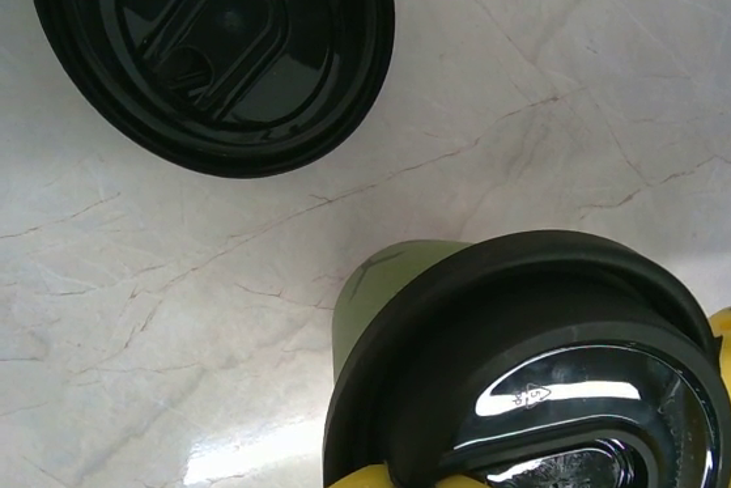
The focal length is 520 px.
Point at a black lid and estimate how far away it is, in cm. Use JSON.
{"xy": [233, 83], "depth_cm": 15.1}
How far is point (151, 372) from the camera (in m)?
0.186
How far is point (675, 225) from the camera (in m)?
0.225
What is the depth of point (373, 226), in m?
0.192
